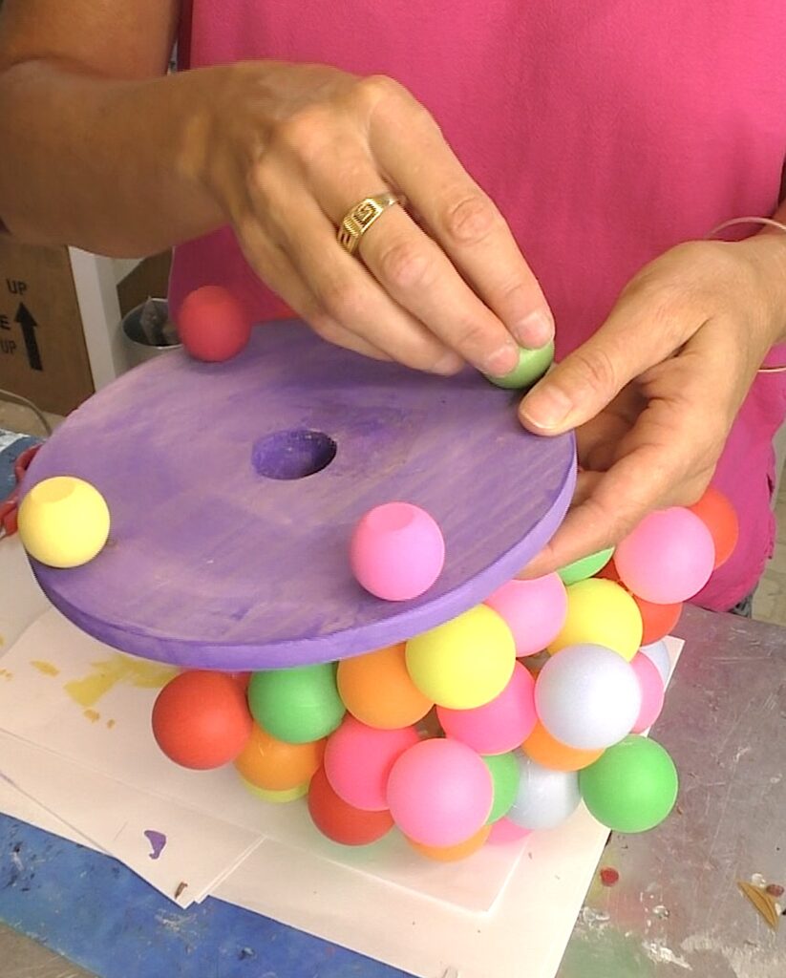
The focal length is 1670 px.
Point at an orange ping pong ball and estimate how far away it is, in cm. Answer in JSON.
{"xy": [381, 689], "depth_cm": 64.3}
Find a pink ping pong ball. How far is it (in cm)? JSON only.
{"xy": [440, 792], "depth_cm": 63.8}
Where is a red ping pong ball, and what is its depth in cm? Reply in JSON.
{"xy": [201, 719], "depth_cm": 67.0}
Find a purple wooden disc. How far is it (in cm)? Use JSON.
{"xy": [279, 526], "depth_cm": 62.3}
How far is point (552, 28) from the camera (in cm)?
76.9
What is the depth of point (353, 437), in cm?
66.4
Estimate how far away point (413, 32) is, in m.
0.791
